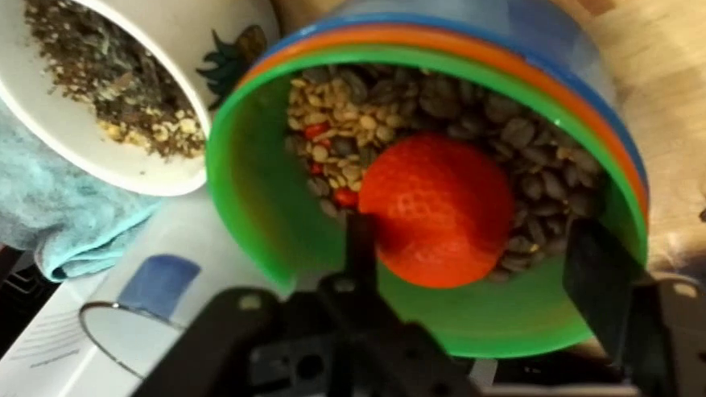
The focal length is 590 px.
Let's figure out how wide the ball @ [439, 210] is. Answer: 4.4 centimetres
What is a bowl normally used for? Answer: A bowl is normally used for holding food or other loose items.
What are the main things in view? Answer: Stacked bowls, a round dimpled object, seeds or beans, a cup with dried bits, a cloth, a pale cylinder, paper, a wooden surface and a black gripper.
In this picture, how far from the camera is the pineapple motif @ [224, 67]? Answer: 17.4 centimetres
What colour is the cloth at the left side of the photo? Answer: The cloth is light blue-green.
